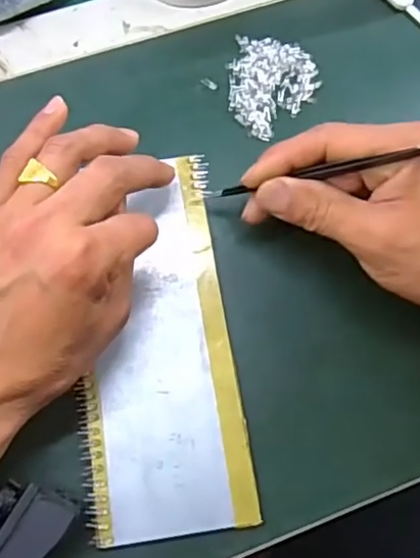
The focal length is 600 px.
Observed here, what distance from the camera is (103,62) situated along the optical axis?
37.4 centimetres

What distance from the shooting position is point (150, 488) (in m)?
0.316

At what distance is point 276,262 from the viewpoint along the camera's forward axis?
0.358 m

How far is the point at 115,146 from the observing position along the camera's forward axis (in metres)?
0.308

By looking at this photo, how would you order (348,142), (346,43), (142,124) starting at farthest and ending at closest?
(346,43) → (142,124) → (348,142)

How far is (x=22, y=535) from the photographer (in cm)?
28.0

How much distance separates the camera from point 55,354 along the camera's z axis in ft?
0.866

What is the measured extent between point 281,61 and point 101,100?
0.120 metres

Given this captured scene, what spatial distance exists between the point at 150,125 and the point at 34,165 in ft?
0.349

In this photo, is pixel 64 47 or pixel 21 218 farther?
pixel 64 47

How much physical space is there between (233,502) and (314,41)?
28.3cm

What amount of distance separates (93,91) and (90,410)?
19.1cm

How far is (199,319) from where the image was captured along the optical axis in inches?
13.30

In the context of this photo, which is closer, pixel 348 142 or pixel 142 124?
pixel 348 142

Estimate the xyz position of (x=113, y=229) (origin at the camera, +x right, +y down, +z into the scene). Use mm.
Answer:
(-42, -22, 260)

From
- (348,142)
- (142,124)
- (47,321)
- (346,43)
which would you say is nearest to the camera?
(47,321)

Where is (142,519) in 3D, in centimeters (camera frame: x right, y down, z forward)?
(-3.4, 11.8, 31.3)

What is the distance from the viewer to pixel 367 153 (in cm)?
29.6

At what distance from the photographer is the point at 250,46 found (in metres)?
0.385

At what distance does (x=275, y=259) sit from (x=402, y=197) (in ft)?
0.284

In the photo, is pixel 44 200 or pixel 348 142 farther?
pixel 348 142

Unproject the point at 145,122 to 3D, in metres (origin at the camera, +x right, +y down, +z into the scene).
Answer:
(-0.039, -0.096, 0.361)

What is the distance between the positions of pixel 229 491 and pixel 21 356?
0.427 feet
